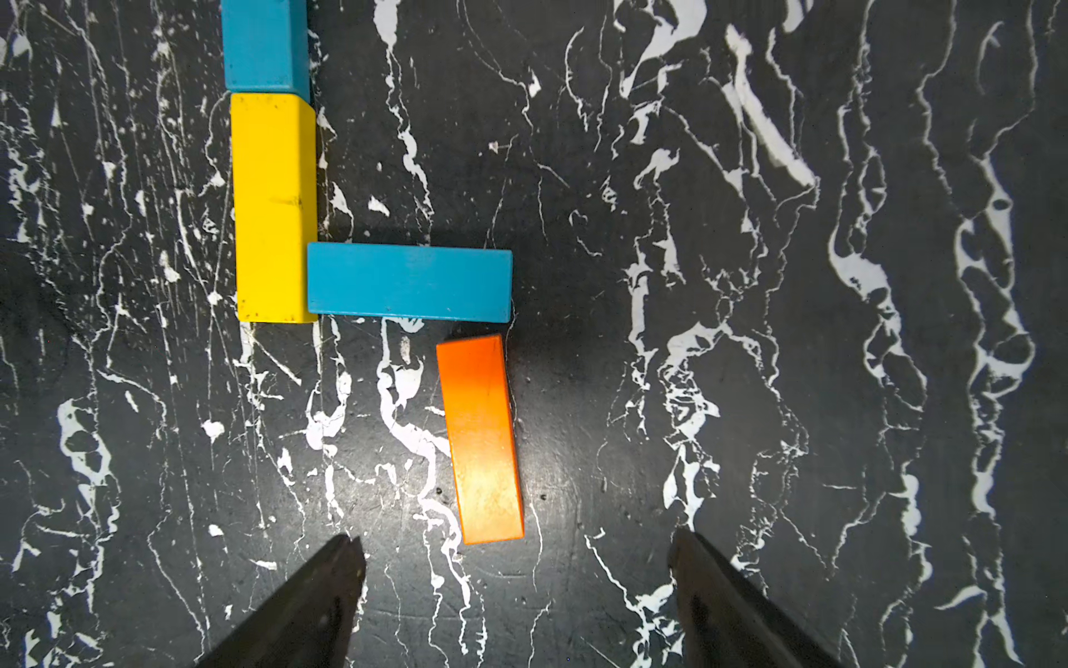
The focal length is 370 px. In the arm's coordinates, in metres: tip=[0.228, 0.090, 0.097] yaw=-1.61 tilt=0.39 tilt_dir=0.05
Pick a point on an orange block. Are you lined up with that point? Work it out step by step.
Orange block: pixel (480, 440)
Where the gripper would land: (527, 434)
Gap right in the picture ≈ -0.021 m
Gap up in the picture ≈ 0.002 m
Picture right, in the arm's axes = (cos(yaw), sin(yaw)) = (cos(-1.61), sin(-1.61)) = (-0.039, -0.999)
Picture up, in the arm's axes = (-sin(yaw), cos(yaw)) = (0.999, -0.039)
Move = gap right * picture right + gap up * picture up = -0.021 * (-0.039, -0.999) + 0.002 * (0.999, -0.039) = (0.003, 0.021) m
Target = tip + move = (0.228, 0.090) + (0.003, 0.021) = (0.231, 0.111) m
Length of the move = sqrt(0.003^2 + 0.021^2) = 0.021 m
Lined up (within 0.02 m)? 0.021 >= 0.02, so no
